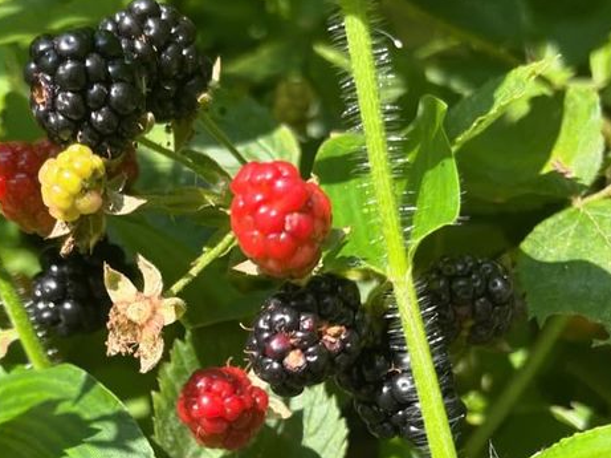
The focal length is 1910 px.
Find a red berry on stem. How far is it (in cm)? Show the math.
Pixel: (278, 218)
Opposite edges: (252, 162), (305, 275)
Apparent size = sqrt((305 - 252)^2 + (275 - 162)^2) = 125 px
Physical size ≈ 1.6 cm
Depth = focal length * physical size / apparent size = 1910 * 1.6 / 125 = 24.4 cm
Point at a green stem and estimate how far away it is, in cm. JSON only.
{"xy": [415, 323], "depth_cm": 23.4}
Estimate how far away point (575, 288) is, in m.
0.28
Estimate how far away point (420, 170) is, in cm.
25.5
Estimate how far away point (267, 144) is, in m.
0.31
